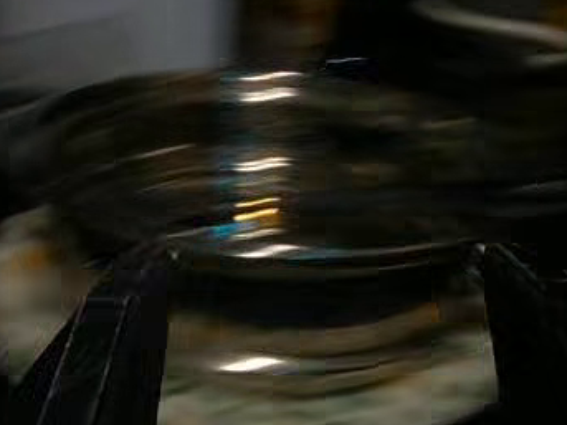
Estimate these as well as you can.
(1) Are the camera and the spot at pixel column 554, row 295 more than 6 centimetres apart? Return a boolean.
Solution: True
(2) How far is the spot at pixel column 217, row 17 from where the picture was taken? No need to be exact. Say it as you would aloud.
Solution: Thirty-nine centimetres.
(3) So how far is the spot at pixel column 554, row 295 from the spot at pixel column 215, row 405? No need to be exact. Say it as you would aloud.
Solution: Eleven centimetres.
